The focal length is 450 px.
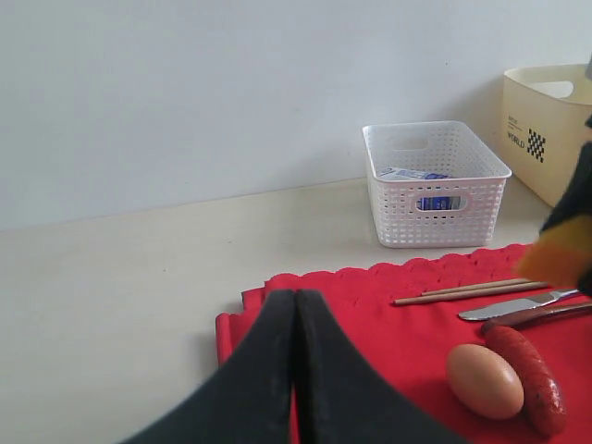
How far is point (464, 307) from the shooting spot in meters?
0.435

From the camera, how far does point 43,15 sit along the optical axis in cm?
56.1

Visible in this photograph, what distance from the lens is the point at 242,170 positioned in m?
0.715

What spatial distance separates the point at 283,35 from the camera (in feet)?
2.110

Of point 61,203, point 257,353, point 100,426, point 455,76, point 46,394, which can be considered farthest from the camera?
point 455,76

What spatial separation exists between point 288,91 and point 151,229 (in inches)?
11.15

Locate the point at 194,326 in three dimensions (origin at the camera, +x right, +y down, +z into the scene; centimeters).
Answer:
(-9.8, 12.3, 44.9)

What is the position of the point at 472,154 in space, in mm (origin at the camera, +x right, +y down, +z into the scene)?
(247, -65, 636)

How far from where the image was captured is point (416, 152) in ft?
2.407

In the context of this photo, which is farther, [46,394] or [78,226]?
[78,226]

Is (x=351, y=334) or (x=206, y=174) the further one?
(x=206, y=174)

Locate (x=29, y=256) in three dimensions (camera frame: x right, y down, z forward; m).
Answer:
(-0.346, 0.072, 0.600)

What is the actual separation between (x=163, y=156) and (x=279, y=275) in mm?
292

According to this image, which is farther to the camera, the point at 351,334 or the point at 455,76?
the point at 455,76

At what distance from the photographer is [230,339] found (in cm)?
40.4

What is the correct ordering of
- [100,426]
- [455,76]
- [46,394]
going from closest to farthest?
1. [100,426]
2. [46,394]
3. [455,76]

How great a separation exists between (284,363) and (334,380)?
0.010 meters

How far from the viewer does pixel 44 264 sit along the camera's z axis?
580mm

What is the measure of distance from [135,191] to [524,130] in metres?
0.601

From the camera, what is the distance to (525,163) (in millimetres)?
711

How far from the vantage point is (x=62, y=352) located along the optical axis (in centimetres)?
43.1

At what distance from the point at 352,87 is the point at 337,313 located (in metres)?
0.392

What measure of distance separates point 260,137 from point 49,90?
0.288 metres
